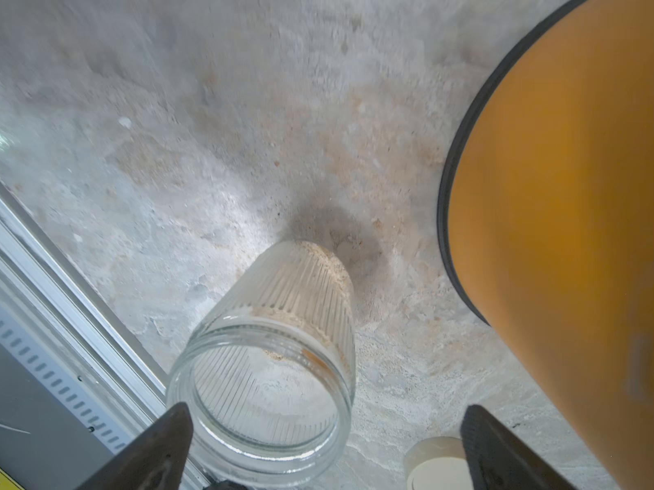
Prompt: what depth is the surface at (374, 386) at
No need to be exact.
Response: 26 cm.

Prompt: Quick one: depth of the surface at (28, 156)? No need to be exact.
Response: 23 cm.

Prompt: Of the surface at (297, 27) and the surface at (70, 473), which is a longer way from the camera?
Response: The surface at (70, 473).

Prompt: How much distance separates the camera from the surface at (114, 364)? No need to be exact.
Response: 29 cm.

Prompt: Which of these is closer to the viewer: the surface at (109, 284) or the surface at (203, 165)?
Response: The surface at (203, 165).

